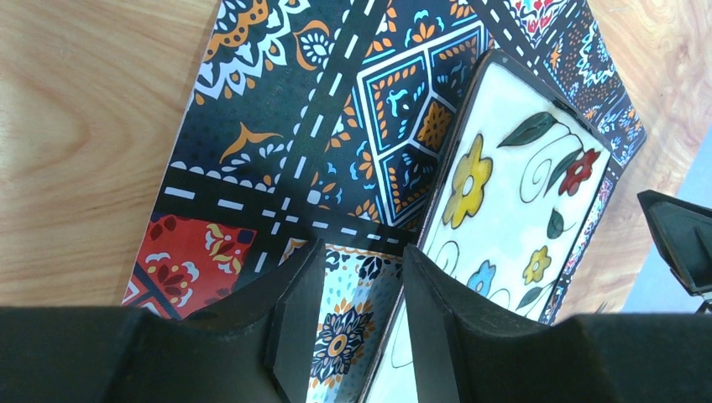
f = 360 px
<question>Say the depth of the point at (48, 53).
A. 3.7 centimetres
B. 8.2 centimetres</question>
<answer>B</answer>
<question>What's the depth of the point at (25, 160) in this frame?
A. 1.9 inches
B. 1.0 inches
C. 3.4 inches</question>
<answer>C</answer>
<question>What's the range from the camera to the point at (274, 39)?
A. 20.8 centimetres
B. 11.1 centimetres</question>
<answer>B</answer>
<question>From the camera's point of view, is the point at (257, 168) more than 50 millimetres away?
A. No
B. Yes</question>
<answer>B</answer>
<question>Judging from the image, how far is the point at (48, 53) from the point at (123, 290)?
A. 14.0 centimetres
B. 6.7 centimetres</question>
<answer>B</answer>
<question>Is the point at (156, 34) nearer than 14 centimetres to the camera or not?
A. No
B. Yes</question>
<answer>B</answer>
